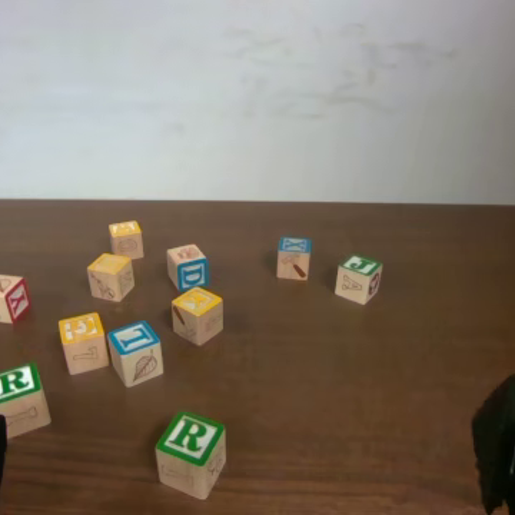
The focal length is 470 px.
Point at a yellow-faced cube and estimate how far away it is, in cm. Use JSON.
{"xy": [199, 305], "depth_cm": 36.9}
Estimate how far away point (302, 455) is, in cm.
28.4
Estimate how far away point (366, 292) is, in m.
0.415
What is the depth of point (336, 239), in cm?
53.0
